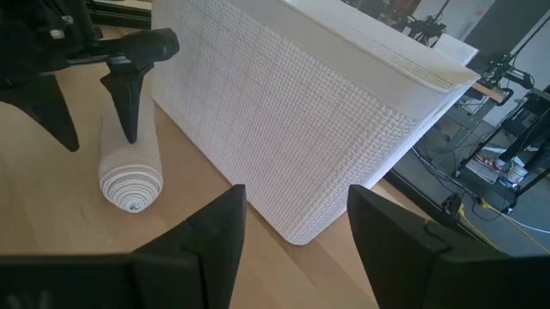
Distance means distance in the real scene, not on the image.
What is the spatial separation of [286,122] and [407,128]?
0.104 meters

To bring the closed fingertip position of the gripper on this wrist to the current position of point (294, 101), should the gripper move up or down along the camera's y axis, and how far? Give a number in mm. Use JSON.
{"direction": "up", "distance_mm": 64}

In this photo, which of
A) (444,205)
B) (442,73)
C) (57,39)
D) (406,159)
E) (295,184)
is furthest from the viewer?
(406,159)

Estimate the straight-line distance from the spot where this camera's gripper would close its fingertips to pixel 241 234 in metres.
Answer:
0.028

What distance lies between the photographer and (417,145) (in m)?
2.990

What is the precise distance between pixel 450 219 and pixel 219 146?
0.384m

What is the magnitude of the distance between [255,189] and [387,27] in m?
0.332

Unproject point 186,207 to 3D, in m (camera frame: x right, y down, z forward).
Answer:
(-0.096, 0.058, 0.305)

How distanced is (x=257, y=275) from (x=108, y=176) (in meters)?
0.166

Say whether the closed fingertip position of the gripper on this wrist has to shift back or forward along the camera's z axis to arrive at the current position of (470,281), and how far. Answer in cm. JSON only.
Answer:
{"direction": "back", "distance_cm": 5.8}

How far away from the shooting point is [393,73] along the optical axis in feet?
0.597

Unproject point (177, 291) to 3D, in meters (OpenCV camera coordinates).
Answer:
(-0.016, 0.023, 0.047)

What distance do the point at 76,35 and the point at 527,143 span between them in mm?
4150

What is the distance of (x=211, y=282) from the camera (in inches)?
2.56

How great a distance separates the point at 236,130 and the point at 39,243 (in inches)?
7.77

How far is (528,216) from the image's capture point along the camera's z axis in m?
2.611

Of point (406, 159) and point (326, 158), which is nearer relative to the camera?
point (326, 158)

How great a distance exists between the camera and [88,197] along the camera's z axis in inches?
10.56

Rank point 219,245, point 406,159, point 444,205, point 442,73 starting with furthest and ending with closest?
1. point 406,159
2. point 444,205
3. point 442,73
4. point 219,245

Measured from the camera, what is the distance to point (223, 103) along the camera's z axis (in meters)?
0.311

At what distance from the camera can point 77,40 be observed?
210 millimetres

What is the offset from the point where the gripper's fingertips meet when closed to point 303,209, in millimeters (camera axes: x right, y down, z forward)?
(18, 37, 173)

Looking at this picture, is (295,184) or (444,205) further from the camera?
(444,205)

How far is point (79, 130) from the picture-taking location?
1.070ft

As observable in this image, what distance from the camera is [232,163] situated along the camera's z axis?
0.338m

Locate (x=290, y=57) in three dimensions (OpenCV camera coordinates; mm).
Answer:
(12, -81, 232)

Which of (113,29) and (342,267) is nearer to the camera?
(342,267)
